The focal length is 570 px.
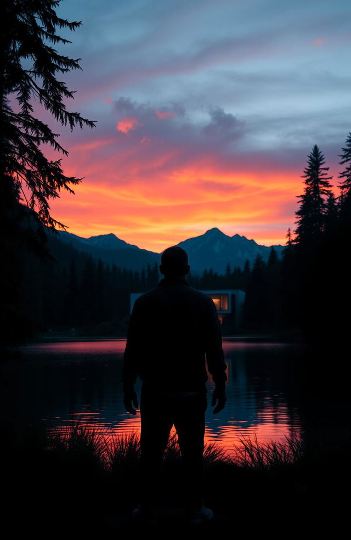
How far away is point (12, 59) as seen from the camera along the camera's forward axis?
11.5 meters

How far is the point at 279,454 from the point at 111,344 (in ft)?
173

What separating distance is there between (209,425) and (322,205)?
171 feet

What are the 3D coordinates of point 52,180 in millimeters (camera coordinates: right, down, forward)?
(-2573, -1871, 11898)

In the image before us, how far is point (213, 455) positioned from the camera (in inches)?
255

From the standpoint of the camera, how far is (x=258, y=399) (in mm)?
17750

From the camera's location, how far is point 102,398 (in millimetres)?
18344

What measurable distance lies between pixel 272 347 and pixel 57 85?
3878 centimetres

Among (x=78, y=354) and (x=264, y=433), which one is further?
(x=78, y=354)

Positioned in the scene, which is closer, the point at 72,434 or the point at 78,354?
the point at 72,434

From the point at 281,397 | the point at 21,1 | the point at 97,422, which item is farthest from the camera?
the point at 281,397

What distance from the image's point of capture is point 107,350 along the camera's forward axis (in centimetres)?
4519

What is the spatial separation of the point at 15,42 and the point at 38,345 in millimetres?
52368

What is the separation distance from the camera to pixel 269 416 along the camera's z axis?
47.5ft

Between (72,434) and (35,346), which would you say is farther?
(35,346)

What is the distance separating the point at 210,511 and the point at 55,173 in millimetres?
8886

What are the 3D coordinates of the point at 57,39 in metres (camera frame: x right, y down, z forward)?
(-2.43, -4.76, 11.70)

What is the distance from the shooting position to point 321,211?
62125mm

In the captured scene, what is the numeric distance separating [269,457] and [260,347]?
42.7m

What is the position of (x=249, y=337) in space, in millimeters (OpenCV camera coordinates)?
(10054, 9164, 76688)

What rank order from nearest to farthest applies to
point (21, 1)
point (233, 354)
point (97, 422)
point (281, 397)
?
1. point (21, 1)
2. point (97, 422)
3. point (281, 397)
4. point (233, 354)

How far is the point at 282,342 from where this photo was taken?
57.9 metres

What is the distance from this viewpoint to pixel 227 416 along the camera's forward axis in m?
14.7
